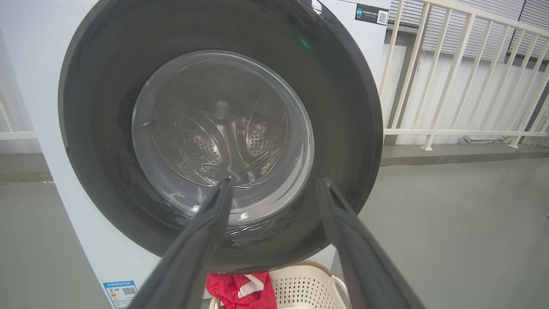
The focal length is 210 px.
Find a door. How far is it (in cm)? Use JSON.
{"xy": [342, 98], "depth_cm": 30.8}
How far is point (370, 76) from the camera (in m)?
0.279
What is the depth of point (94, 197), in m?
0.354
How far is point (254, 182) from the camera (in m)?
0.472
